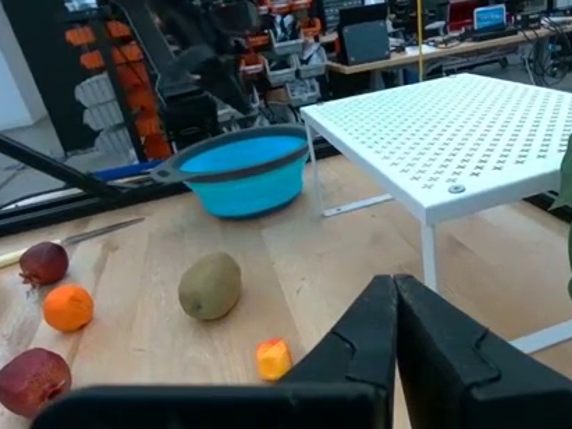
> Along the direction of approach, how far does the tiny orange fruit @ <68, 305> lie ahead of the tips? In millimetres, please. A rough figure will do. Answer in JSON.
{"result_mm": 259}
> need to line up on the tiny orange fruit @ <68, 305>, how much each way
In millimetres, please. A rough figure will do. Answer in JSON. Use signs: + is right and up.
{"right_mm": -268, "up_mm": -167}
